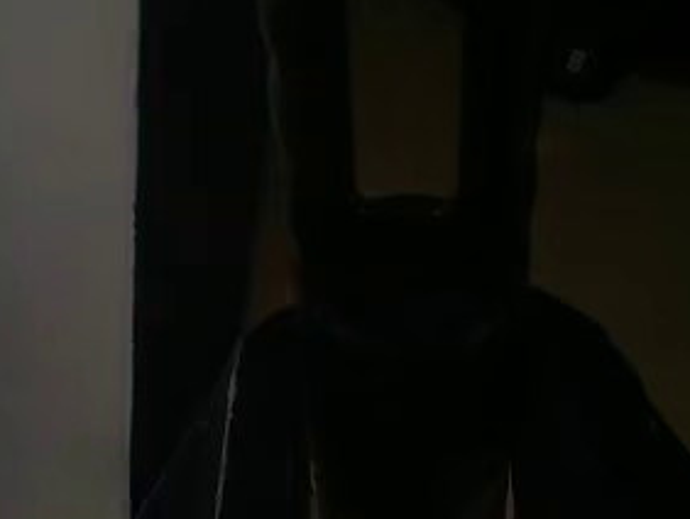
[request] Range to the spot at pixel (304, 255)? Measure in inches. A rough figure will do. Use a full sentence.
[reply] The camera sees the spot at pixel (304, 255) at a depth of 4 inches.
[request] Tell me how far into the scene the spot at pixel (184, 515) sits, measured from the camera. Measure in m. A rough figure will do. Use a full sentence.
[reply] Seen from the camera, the spot at pixel (184, 515) lies at a depth of 0.08 metres.
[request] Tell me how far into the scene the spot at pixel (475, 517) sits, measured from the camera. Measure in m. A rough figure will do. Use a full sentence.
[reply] The camera sees the spot at pixel (475, 517) at a depth of 0.10 metres.
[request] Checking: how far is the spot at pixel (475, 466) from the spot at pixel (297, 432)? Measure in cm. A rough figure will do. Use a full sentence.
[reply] The direct distance between the spot at pixel (475, 466) and the spot at pixel (297, 432) works out to 2 centimetres.
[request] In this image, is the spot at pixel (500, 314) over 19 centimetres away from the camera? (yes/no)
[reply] no
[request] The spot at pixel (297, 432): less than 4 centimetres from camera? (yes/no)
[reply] no
